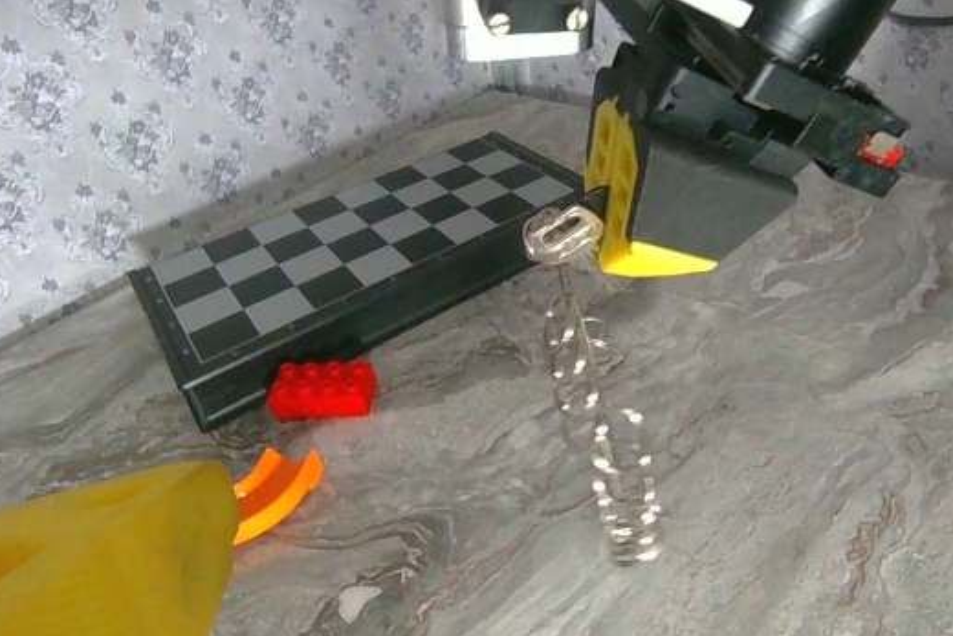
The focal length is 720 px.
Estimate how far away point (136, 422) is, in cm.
49.0
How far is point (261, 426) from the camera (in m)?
0.478
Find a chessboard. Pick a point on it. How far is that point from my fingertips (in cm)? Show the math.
Where the fingertips would meet: at (592, 502), depth ≈ 9.3 cm
Chessboard: at (336, 275), depth ≈ 54.8 cm
Forward = object depth - fingertip depth = 54.8 - 9.3 = 45.5 cm
Right of the fingertips ≈ -18.9 cm
Down from the fingertips ≈ -0.2 cm
Total distance = sqrt(forward^2 + right^2 + down^2) = sqrt(45.5^2 + (-18.9)^2 + (-0.2)^2) = 49.3 cm
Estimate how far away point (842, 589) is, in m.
0.353
